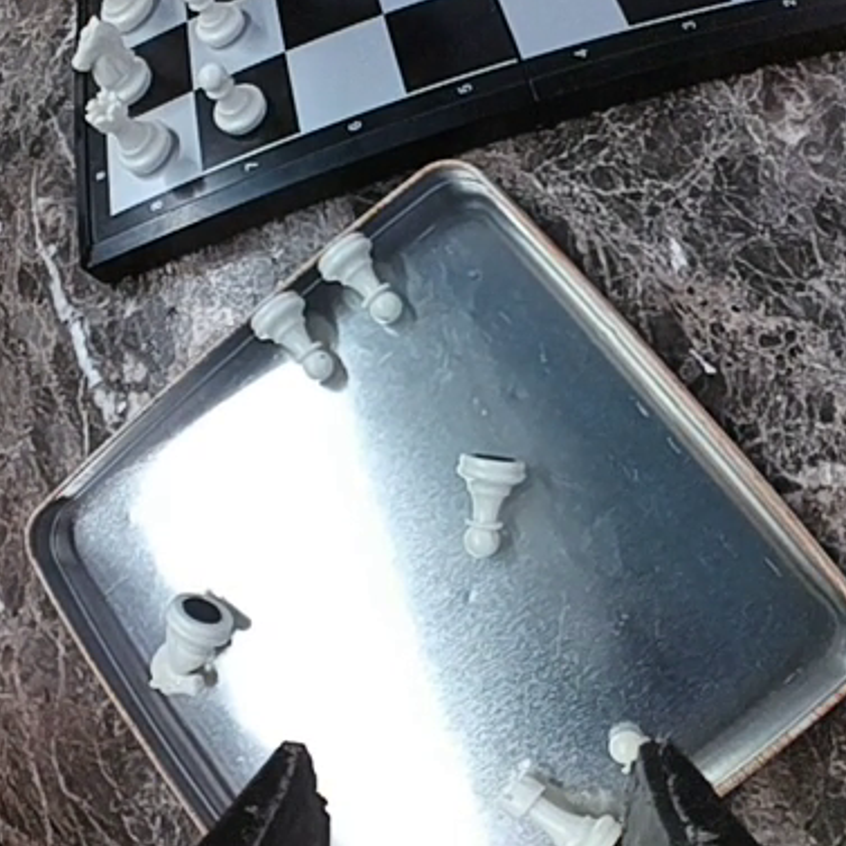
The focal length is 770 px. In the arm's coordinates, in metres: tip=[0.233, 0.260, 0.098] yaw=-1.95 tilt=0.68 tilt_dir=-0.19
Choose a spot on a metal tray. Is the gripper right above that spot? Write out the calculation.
Metal tray: pixel (660, 595)
Going straight down, the gripper lands at: (533, 682)
Error right in the picture ≈ 0.031 m
Error up in the picture ≈ 0.021 m
Picture right, in the arm's axes = (cos(yaw), sin(yaw)) = (cos(-1.95), sin(-1.95)) = (-0.370, -0.929)
Picture up, in the arm's axes = (-sin(yaw), cos(yaw)) = (0.929, -0.370)
Move = error right × picture right + error up × picture up = 0.031 × (-0.370, -0.929) + 0.021 × (0.929, -0.370) = (0.008, -0.037) m
Target = tip + move = (0.233, 0.260) + (0.008, -0.037) = (0.241, 0.223) m
Distance to move = √(0.008² + (-0.037)²) = 0.038 m
Lined up (within 0.02 m)? 0.038 ≥ 0.02, so no
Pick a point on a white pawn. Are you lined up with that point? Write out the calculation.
White pawn: pixel (241, 106)
Going straight down, the gripper lands at: (533, 682)
Error right in the picture ≈ -0.076 m
Error up in the picture ≈ 0.154 m
Picture right, in the arm's axes = (cos(yaw), sin(yaw)) = (cos(-1.95), sin(-1.95)) = (-0.370, -0.929)
Picture up, in the arm's axes = (-sin(yaw), cos(yaw)) = (0.929, -0.370)
Move = error right × picture right + error up × picture up = -0.076 × (-0.370, -0.929) + 0.154 × (0.929, -0.370) = (0.171, 0.014) m
Target = tip + move = (0.233, 0.260) + (0.171, 0.014) = (0.404, 0.274) m
Distance to move = √(0.171² + 0.014²) = 0.172 m
Lined up (within 0.02 m)? 0.172 ≥ 0.02, so no
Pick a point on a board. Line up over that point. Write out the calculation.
Board: pixel (440, 5)
Going straight down, the gripper lands at: (533, 682)
Error right in the picture ≈ -0.020 m
Error up in the picture ≈ 0.185 m
Picture right, in the arm's axes = (cos(yaw), sin(yaw)) = (cos(-1.95), sin(-1.95)) = (-0.370, -0.929)
Picture up, in the arm's axes = (-sin(yaw), cos(yaw)) = (0.929, -0.370)
Move = error right × picture right + error up × picture up = -0.020 × (-0.370, -0.929) + 0.185 × (0.929, -0.370) = (0.179, -0.050) m
Target = tip + move = (0.233, 0.260) + (0.179, -0.050) = (0.412, 0.210) m
Distance to move = √(0.179² + (-0.050)²) = 0.186 m
Lined up already (within 0.02 m)? 0.186 ≥ 0.02, so no
